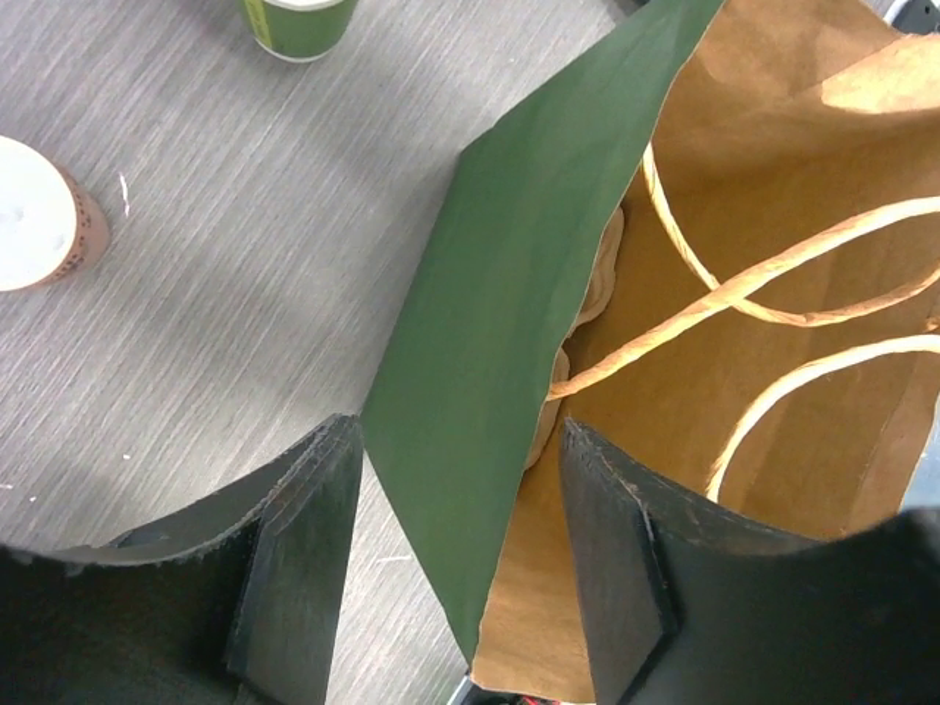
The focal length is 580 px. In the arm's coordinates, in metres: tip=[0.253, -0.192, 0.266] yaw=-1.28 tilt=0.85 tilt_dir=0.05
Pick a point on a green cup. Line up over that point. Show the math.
Green cup: pixel (298, 30)
Going straight down, the gripper lands at: (363, 360)
Gap right in the image ≈ -0.041 m
Gap up in the image ≈ 0.178 m
Image right, in the arm's axes = (cos(yaw), sin(yaw)) = (cos(-1.28), sin(-1.28)) = (0.287, -0.958)
Image up, in the arm's axes = (-sin(yaw), cos(yaw)) = (0.958, 0.287)
Move = gap right × image right + gap up × image up = -0.041 × (0.287, -0.958) + 0.178 × (0.958, 0.287) = (0.159, 0.090) m
New position = tip + move = (0.253, -0.192) + (0.159, 0.090) = (0.412, -0.102) m
Length of the move = √(0.159² + 0.090²) = 0.183 m
Lined up already (within 0.02 m)? 0.183 ≥ 0.02, so no
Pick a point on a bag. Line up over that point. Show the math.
Bag: pixel (798, 124)
Going straight down, the gripper lands at: (363, 360)
Gap right in the image ≈ 0.139 m
Gap up in the image ≈ 0.100 m
Image right, in the arm's axes = (cos(yaw), sin(yaw)) = (cos(-1.28), sin(-1.28)) = (0.287, -0.958)
Image up, in the arm's axes = (-sin(yaw), cos(yaw)) = (0.958, 0.287)
Move = gap right × image right + gap up × image up = 0.139 × (0.287, -0.958) + 0.100 × (0.958, 0.287) = (0.136, -0.104) m
New position = tip + move = (0.253, -0.192) + (0.136, -0.104) = (0.389, -0.296) m
Length of the move = √(0.136² + (-0.104)²) = 0.171 m
Lined up already (within 0.02 m)? 0.171 ≥ 0.02, so no
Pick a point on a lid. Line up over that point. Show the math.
Lid: pixel (37, 206)
Going straight down, the gripper lands at: (363, 360)
Gap right in the image ≈ -0.154 m
Gap up in the image ≈ 0.077 m
Image right, in the arm's axes = (cos(yaw), sin(yaw)) = (cos(-1.28), sin(-1.28)) = (0.287, -0.958)
Image up, in the arm's axes = (-sin(yaw), cos(yaw)) = (0.958, 0.287)
Move = gap right × image right + gap up × image up = -0.154 × (0.287, -0.958) + 0.077 × (0.958, 0.287) = (0.030, 0.170) m
New position = tip + move = (0.253, -0.192) + (0.030, 0.170) = (0.283, -0.022) m
Length of the move = √(0.030² + 0.170²) = 0.173 m
Lined up already (within 0.02 m)? 0.173 ≥ 0.02, so no
